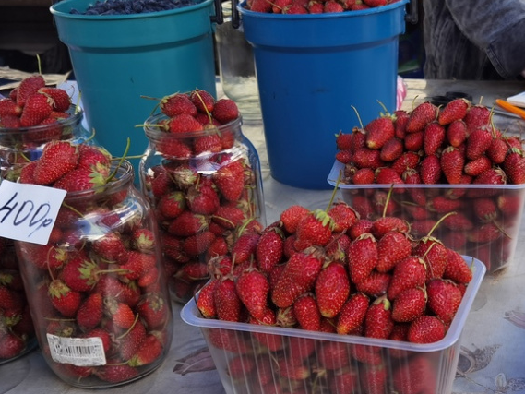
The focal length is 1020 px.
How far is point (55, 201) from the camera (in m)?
0.726
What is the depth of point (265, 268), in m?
0.711
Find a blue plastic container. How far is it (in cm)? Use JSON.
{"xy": [321, 60], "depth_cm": 103.5}
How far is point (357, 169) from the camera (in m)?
0.909
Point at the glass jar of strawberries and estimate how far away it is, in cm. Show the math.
Location: (95, 272)
Endpoints: (77, 145), (111, 386)
Apparent span = √((111 − 77)² + (386 − 145)²) = 243 px
True span ≈ 18.0 cm
Depth = focal length × true span ÷ apparent span = 1020 × 18.0 ÷ 243 = 75.6 cm
